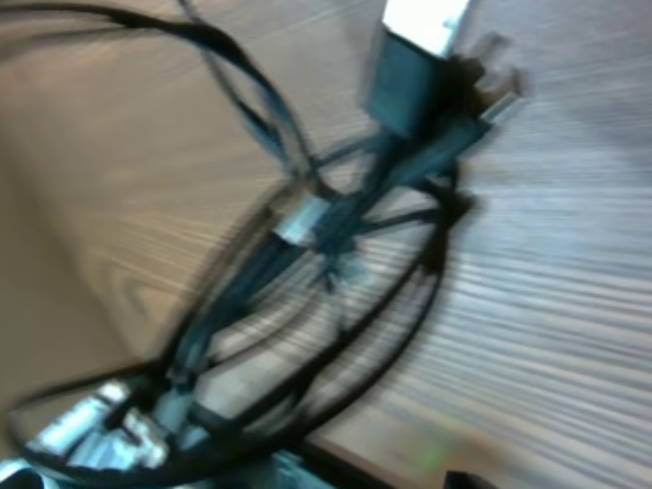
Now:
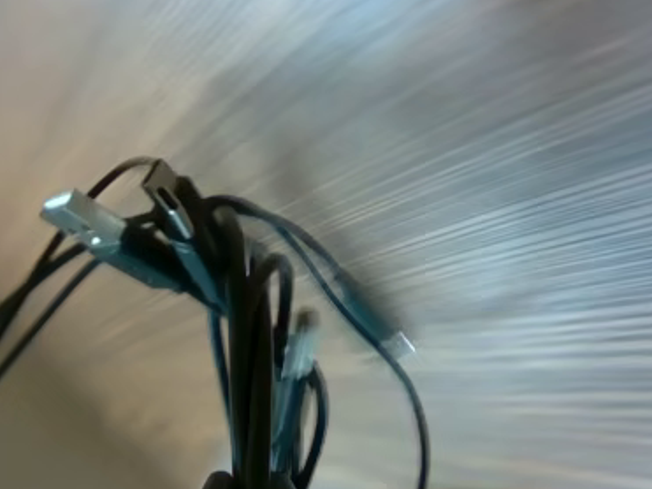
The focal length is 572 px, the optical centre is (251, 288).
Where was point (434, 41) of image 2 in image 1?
out of view
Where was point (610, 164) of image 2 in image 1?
out of view
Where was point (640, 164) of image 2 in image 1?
out of view
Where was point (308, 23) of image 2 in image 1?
out of view
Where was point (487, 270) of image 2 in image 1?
[563, 210]
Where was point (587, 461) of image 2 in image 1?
[564, 427]
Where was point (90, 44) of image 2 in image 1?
out of view
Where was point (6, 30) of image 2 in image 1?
out of view
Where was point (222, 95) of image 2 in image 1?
out of view
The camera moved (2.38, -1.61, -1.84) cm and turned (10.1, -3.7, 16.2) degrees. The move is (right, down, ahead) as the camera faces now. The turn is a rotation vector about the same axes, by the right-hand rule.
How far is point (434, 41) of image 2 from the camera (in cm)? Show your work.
In image 1: out of view, so can't triangulate
Depth ≈ 15.6 cm
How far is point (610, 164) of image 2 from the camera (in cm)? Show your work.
In image 1: out of view, so can't triangulate
Depth ≈ 15.1 cm
